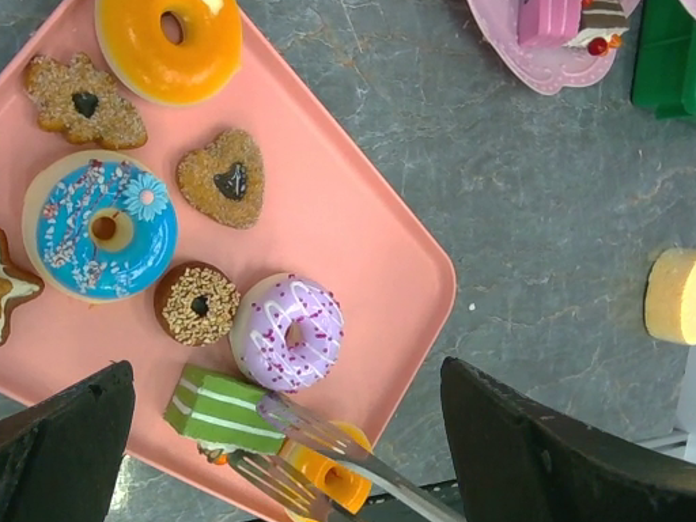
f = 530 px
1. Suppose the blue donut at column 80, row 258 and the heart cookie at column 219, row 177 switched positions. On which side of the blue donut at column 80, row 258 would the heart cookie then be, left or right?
left
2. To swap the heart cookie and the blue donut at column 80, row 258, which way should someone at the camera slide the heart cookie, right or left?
left
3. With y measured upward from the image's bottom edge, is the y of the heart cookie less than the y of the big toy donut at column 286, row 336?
no
